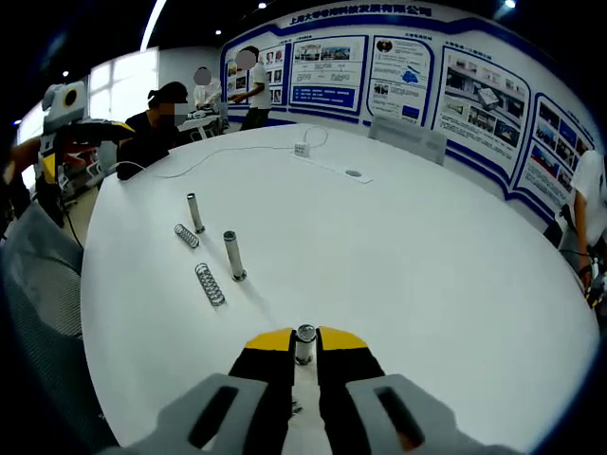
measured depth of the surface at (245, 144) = 0.639 m
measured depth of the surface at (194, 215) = 0.239 m
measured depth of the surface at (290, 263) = 0.228 m
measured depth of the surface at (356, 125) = 2.060 m
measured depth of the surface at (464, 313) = 0.176 m
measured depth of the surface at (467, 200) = 0.460 m
